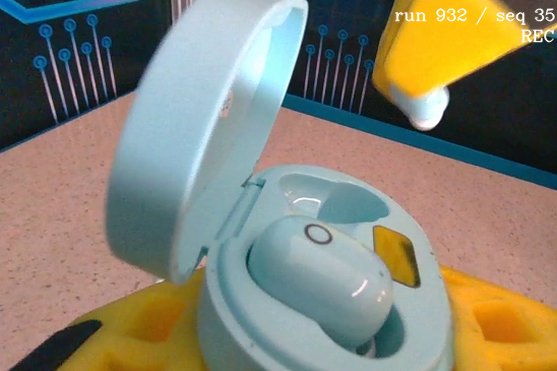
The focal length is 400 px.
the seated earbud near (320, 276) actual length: 0.020 metres.
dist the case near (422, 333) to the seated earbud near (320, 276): 0.017 metres.
